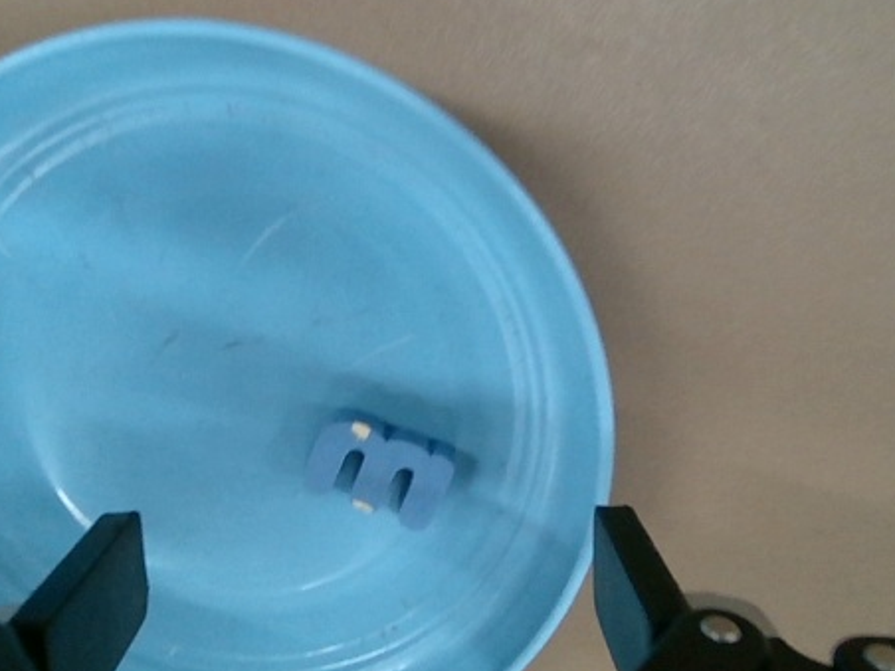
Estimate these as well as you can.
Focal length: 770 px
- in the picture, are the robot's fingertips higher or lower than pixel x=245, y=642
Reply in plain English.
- In the picture, the robot's fingertips appear higher than pixel x=245, y=642.
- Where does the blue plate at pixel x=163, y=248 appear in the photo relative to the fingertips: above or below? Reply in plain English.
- In the photo, the blue plate at pixel x=163, y=248 is above the fingertips.
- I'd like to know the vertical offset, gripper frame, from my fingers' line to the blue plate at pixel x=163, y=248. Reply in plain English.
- Jog 59 millimetres up.
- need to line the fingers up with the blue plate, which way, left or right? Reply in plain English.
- The answer is left.
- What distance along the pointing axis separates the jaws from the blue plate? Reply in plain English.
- 40 millimetres in the pointing direction.
